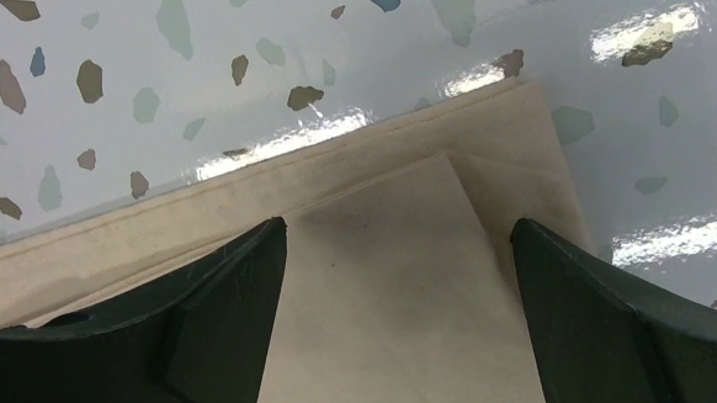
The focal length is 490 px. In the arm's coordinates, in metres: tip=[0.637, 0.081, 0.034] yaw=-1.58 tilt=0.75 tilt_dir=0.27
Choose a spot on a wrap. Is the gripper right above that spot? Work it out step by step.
Wrap: at (407, 276)
Spot straight below the gripper: (407, 222)
Error right in the picture ~ -0.001 m
Error up in the picture ~ -0.019 m
Picture right, in the arm's axes = (cos(yaw), sin(yaw)) = (cos(-1.58), sin(-1.58)) = (-0.009, -1.000)
Picture up, in the arm's axes = (-sin(yaw), cos(yaw)) = (1.000, -0.009)
Move = error right * picture right + error up * picture up = -0.001 * (-0.009, -1.000) + (-0.019) * (1.000, -0.009) = (-0.019, 0.001) m
Goal = tip + move = (0.637, 0.081) + (-0.019, 0.001) = (0.618, 0.082) m
Distance to move = sqrt((-0.019)**2 + 0.001**2) = 0.019 m
Lined up (within 0.02 m)? 0.019 < 0.02, so yes
